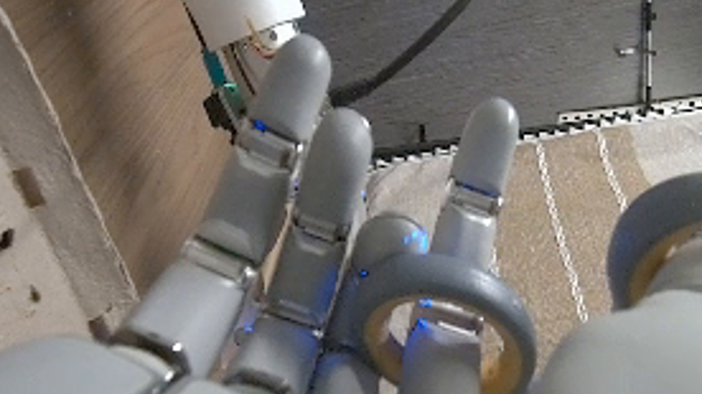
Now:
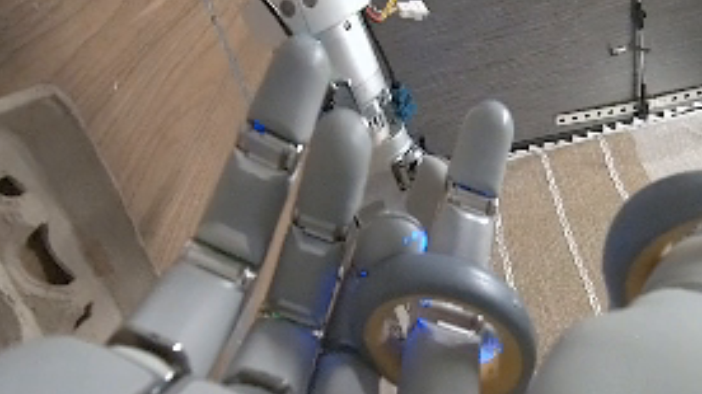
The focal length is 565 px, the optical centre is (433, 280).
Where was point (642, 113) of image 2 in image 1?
[644, 112]
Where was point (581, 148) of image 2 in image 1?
[576, 140]
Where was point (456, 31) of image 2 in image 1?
[462, 20]
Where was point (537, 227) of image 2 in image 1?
[526, 215]
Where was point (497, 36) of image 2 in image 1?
[503, 28]
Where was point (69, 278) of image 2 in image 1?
out of view
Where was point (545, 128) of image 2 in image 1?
[545, 123]
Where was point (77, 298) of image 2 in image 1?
out of view
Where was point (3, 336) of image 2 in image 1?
out of view
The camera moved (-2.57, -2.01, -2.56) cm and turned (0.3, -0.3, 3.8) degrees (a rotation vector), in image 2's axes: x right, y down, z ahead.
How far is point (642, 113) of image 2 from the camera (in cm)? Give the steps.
Same point in image 1: (644, 112)
Lens distortion: small, but non-square pixels can throw off triangulation
Estimated depth ≈ 222.1 cm
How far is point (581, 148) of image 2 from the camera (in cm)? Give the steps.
Same point in image 1: (576, 140)
Lens distortion: small, but non-square pixels can throw off triangulation
Estimated depth ≈ 108.0 cm
